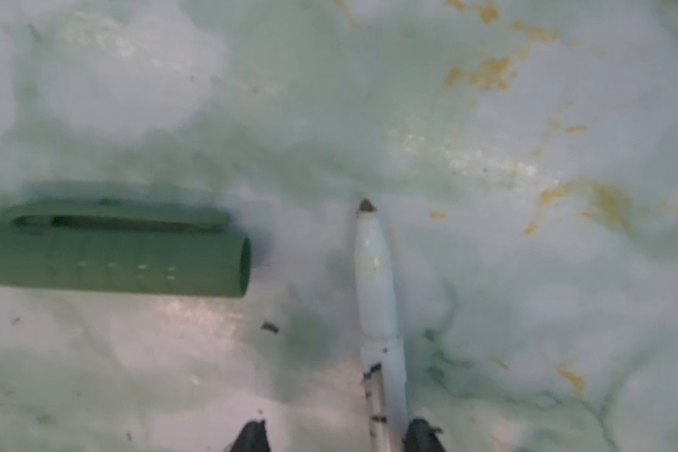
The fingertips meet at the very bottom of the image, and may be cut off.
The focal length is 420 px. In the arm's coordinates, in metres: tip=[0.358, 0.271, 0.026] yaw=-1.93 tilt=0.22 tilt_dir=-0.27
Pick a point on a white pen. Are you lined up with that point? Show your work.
White pen: pixel (374, 282)
Going straight down, the gripper lands at: (329, 404)
Gap right in the picture ≈ 0.009 m
Gap up in the picture ≈ 0.035 m
Picture right, in the arm's axes = (cos(yaw), sin(yaw)) = (cos(-1.93), sin(-1.93)) = (-0.352, -0.936)
Picture up, in the arm's axes = (-sin(yaw), cos(yaw)) = (0.936, -0.352)
Move = gap right × picture right + gap up × picture up = 0.009 × (-0.352, -0.936) + 0.035 × (0.936, -0.352) = (0.030, -0.021) m
Goal = tip + move = (0.358, 0.271) + (0.030, -0.021) = (0.388, 0.250) m
Length of the move = √(0.030² + (-0.021)²) = 0.037 m
Lined up (within 0.02 m)? 0.037 ≥ 0.02, so no
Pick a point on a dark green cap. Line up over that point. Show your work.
Dark green cap: pixel (113, 257)
Going straight down, the gripper lands at: (329, 404)
Gap right in the picture ≈ -0.045 m
Gap up in the picture ≈ 0.042 m
Picture right, in the arm's axes = (cos(yaw), sin(yaw)) = (cos(-1.93), sin(-1.93)) = (-0.352, -0.936)
Picture up, in the arm's axes = (-sin(yaw), cos(yaw)) = (0.936, -0.352)
Move = gap right × picture right + gap up × picture up = -0.045 × (-0.352, -0.936) + 0.042 × (0.936, -0.352) = (0.055, 0.027) m
Goal = tip + move = (0.358, 0.271) + (0.055, 0.027) = (0.413, 0.298) m
Length of the move = √(0.055² + 0.027²) = 0.061 m
Lined up to begin with (within 0.02 m)? 0.061 ≥ 0.02, so no
